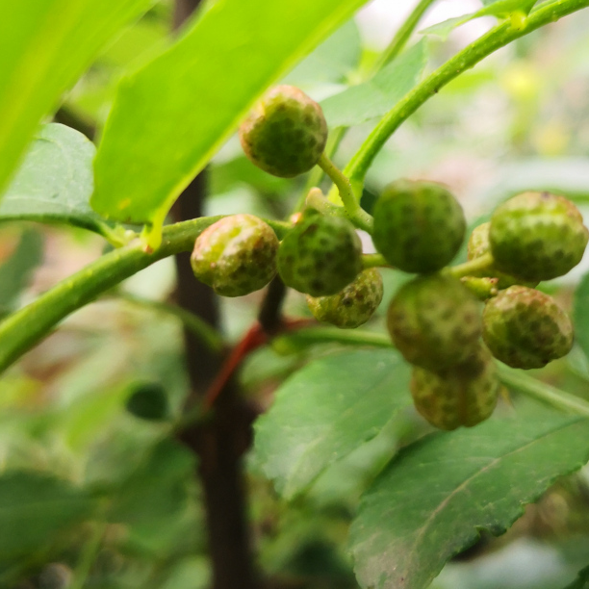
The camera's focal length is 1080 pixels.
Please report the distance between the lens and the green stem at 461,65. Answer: Somewhere near 54 millimeters.
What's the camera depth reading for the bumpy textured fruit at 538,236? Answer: I'd estimate 54 millimeters.
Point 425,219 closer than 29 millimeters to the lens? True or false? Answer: False.
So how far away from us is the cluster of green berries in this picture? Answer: 52 millimeters, roughly.
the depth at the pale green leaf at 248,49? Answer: The camera is 46 millimeters from the pale green leaf at 248,49.
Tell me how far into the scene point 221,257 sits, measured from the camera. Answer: Approximately 55 millimeters.
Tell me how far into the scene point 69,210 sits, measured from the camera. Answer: Maybe 57 millimeters.
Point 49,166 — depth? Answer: 59 millimeters from the camera.
